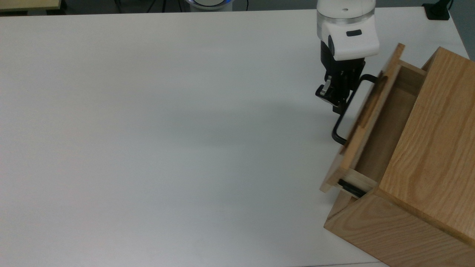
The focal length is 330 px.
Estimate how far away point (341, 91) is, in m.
0.618
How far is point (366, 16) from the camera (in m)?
0.494
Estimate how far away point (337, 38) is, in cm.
48.9
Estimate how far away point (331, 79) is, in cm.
58.4
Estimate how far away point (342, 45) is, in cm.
48.1
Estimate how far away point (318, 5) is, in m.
0.517
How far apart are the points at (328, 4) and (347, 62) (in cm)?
10.7
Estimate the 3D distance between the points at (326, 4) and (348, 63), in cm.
11.1
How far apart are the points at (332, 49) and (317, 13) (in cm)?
7.4
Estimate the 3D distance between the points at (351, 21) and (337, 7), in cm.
3.0
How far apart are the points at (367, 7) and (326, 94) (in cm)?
15.8
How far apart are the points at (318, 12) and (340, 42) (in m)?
0.074
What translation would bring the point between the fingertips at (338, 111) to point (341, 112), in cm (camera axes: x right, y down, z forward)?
0.2, 0.4, -1.4
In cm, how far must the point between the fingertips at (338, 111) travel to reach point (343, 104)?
2.7
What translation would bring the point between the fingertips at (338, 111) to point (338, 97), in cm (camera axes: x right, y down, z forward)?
-1.5, -2.3, -4.6
